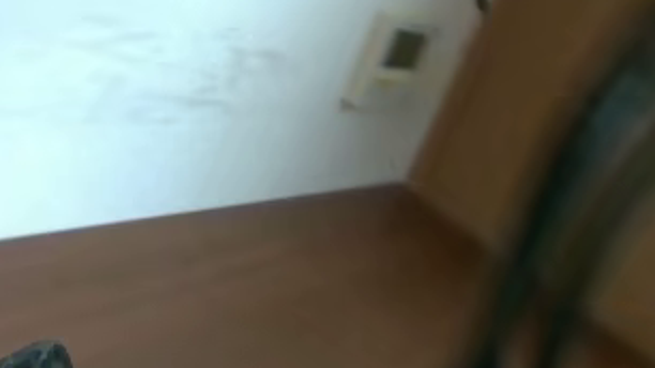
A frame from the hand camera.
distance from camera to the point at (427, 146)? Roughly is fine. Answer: 1.08m, roughly.
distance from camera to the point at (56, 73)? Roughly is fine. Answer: 0.57m, roughly.
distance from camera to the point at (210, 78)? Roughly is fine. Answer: 0.69m, roughly.
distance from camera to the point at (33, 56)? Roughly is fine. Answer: 0.55m, roughly.
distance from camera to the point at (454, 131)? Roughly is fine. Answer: 1.04m, roughly.
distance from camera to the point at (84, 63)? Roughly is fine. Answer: 0.59m, roughly.
